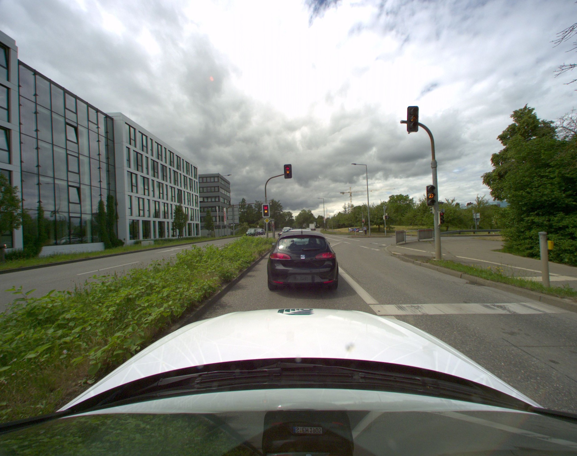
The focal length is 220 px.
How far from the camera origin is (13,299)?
202 inches

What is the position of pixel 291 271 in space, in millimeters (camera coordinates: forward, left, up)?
(4887, 28, -990)

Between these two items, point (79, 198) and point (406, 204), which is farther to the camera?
point (406, 204)

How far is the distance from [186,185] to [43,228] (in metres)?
29.7

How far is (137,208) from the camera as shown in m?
33.7

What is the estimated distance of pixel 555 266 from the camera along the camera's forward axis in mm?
7782

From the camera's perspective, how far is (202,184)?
240 ft

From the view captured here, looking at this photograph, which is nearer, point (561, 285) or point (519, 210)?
point (561, 285)

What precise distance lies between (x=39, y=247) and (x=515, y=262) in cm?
3533

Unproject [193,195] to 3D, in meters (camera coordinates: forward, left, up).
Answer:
(52.33, 24.05, 7.54)

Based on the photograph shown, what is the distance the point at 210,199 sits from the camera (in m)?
73.7

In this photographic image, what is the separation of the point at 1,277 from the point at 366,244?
19.8 meters

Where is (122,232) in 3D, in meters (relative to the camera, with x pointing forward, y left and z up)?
(30.58, 24.04, -0.82)

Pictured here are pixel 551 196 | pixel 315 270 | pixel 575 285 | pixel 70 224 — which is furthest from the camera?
pixel 70 224

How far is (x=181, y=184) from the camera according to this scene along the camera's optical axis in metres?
46.8

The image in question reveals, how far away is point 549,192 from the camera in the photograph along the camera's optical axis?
8640 millimetres

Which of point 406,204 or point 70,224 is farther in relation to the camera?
point 406,204

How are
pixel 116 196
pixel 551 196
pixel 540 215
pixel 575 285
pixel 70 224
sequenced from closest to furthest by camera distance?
pixel 575 285 < pixel 551 196 < pixel 540 215 < pixel 70 224 < pixel 116 196

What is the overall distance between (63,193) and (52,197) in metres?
1.34

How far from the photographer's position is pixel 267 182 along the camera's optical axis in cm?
1876

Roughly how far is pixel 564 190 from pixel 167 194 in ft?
158

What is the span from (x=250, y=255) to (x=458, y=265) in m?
7.63

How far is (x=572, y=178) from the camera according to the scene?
840 cm
